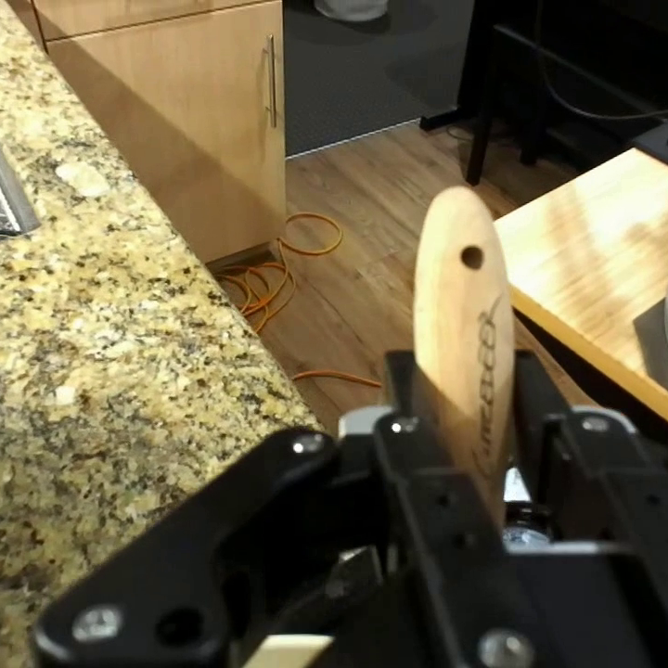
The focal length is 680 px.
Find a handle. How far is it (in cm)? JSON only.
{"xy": [464, 337], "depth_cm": 14.8}
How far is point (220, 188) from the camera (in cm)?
157.4
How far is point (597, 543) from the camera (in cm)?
10.2
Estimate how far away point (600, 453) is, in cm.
11.6
